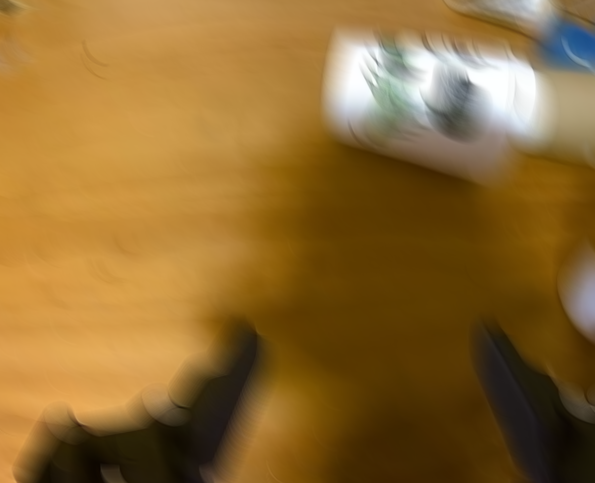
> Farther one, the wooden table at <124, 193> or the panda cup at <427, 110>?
the wooden table
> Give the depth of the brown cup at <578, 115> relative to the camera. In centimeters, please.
roughly 15.7cm
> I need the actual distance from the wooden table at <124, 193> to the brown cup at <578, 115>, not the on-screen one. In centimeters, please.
roughly 25.1cm
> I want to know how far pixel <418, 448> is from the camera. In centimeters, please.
roughly 13.5cm
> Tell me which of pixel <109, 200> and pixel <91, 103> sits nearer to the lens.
pixel <109, 200>
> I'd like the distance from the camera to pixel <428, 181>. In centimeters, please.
roughly 18.8cm
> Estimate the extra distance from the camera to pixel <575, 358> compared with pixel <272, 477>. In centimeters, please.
roughly 2.1cm
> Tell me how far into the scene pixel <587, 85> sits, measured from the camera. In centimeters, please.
roughly 15.3cm
